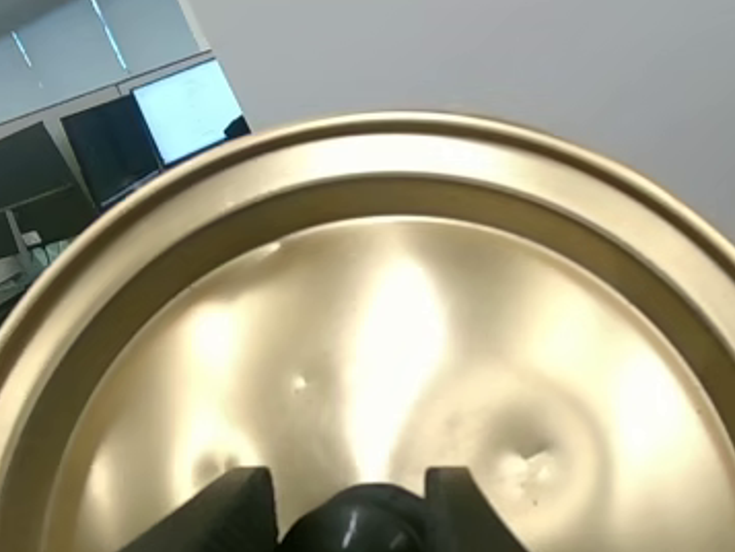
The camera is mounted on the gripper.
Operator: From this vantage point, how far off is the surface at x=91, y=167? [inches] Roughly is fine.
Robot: 133 in
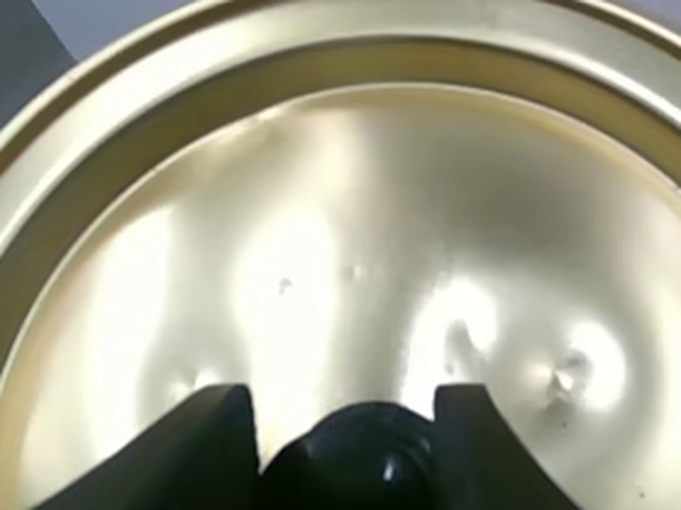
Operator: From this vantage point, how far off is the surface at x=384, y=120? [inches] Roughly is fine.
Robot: 6 in
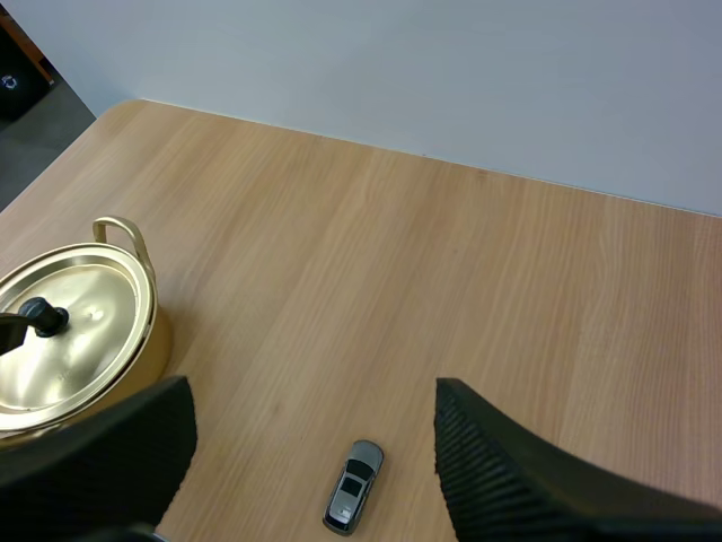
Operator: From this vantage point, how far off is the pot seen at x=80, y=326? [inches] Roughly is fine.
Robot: 14 in
